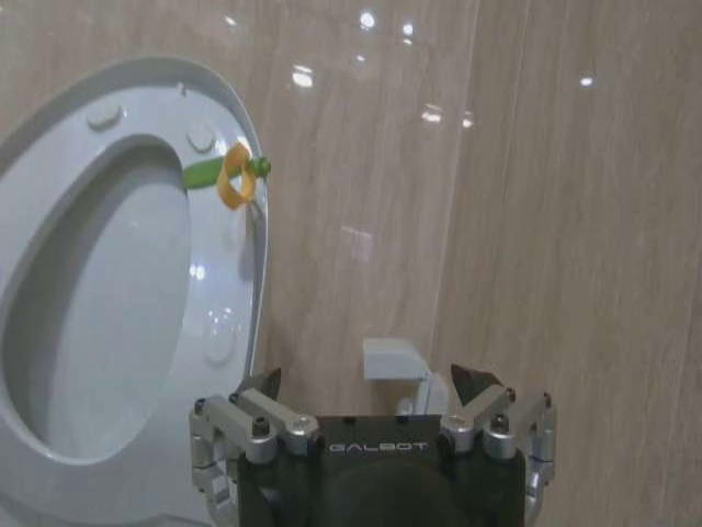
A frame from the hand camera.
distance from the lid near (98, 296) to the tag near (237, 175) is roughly 24.3 centimetres
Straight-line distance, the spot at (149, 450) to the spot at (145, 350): 12.6 centimetres.
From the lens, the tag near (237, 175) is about 39.3 centimetres away.
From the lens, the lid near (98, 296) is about 46.4 centimetres away.
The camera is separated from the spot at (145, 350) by 45.3 centimetres.
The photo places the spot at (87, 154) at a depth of 46.0 centimetres.
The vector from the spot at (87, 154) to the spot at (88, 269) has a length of 11.3 centimetres.
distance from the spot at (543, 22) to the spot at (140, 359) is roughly 62.7 centimetres
